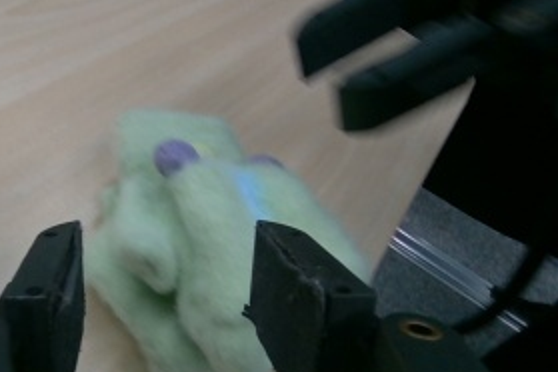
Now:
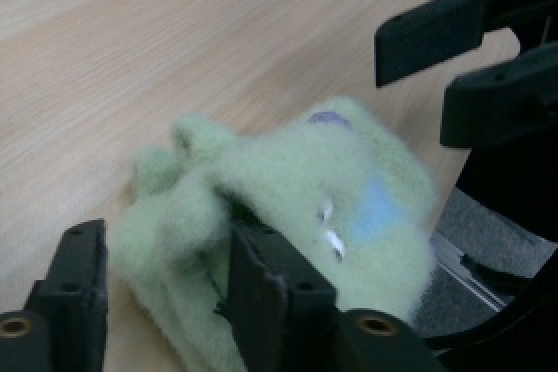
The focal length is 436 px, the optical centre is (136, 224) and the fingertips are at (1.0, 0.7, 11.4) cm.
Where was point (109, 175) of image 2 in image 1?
[85, 210]
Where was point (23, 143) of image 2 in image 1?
[14, 188]
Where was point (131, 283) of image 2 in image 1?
[100, 294]
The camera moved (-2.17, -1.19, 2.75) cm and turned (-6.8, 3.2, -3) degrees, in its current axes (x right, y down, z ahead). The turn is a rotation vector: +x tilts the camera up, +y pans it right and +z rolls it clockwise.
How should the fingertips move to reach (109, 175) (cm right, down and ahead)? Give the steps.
Match in image 1: (85, 210)
Lens distortion: small
Corrected for the turn = (85, 210) rotated by (6.8, -3.2, 3) degrees = (62, 154)
Disparity in x = 62 - 109 = -47 px
Pixels from centre = 62 - 136 = -74 px
Depth = (focal length * move right - pixels from centre * move ahead) / disparity = (436 * (-2.17) - (-74) * 2.75) / (-47) = (-946.12 - (-203.5)) / (-47) = -742.62 / (-47) = 15.8 cm
Right of the camera = (x - centre x) * depth / focal length = (109 - 136) * 15.8 / 436 = -1.0 cm
Down from the camera = (y - centre y) * depth / focal length = (175 - 224) * 15.8 / 436 = -1.8 cm
Offset = (right, down, depth) - fingertips = (-1.0, -1.8, 15.8) - (1.0, 0.7, 11.4) = (-2.0, -2.5, 4.4) cm
Is that point where the fingertips would close? no
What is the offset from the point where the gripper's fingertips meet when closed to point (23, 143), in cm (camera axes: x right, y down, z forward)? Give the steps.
Match in image 1: (14, 188)
Lens distortion: small
Corrected for the turn = (14, 188) rotated by (6.8, -3.2, 3) degrees = (-12, 127)
Disparity in x = -12 - 23 = -35 px
Pixels from centre = -12 - 136 = -148 px
Depth = (focal length * move right - pixels from centre * move ahead) / disparity = (436 * (-2.17) - (-148) * 2.75) / (-35) = (-946.12 - (-407)) / (-35) = -539.12 / (-35) = 15.4 cm
Right of the camera = (x - centre x) * depth / focal length = (23 - 136) * 15.4 / 436 = -4.0 cm
Down from the camera = (y - centre y) * depth / focal length = (143 - 224) * 15.4 / 436 = -2.9 cm
Offset = (right, down, depth) - fingertips = (-4.0, -2.9, 15.4) - (1.0, 0.7, 11.4) = (-5.0, -3.6, 4.0) cm
Is that point where the fingertips would close? no
